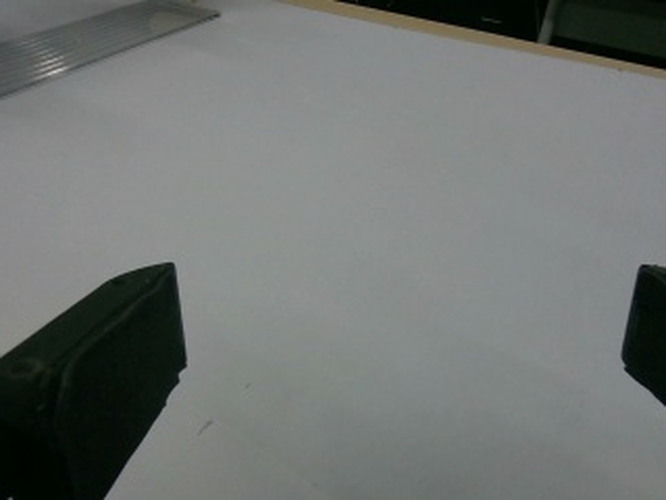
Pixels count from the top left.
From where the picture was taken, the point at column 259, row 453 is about 5.8 in away.
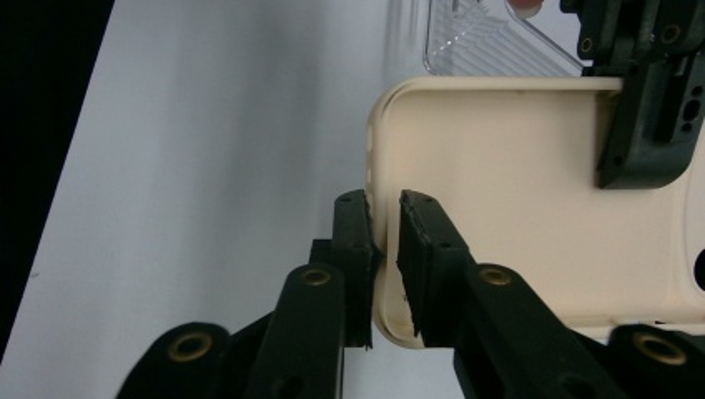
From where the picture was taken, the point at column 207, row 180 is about 6.8 in away.
